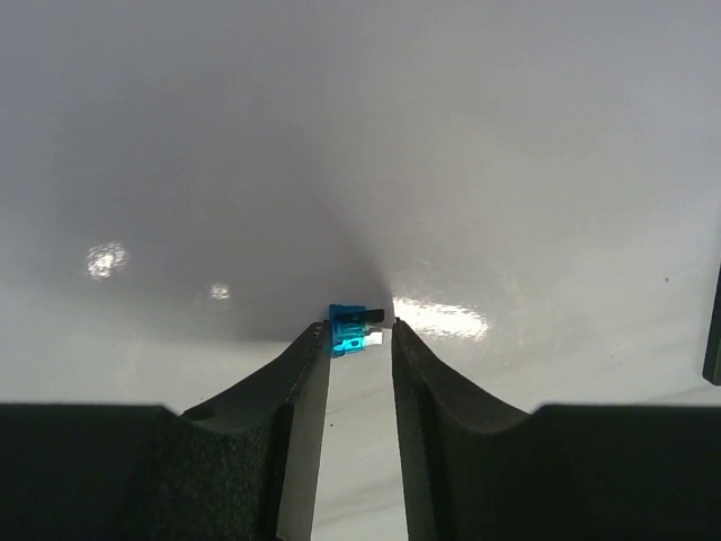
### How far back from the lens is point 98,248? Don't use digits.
Thirteen centimetres

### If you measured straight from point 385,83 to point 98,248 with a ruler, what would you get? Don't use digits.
Ten centimetres

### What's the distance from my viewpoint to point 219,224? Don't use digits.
Thirteen centimetres

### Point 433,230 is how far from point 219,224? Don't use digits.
Seven centimetres

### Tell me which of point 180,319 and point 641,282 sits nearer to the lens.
Point 180,319

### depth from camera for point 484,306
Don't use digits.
Sixteen centimetres

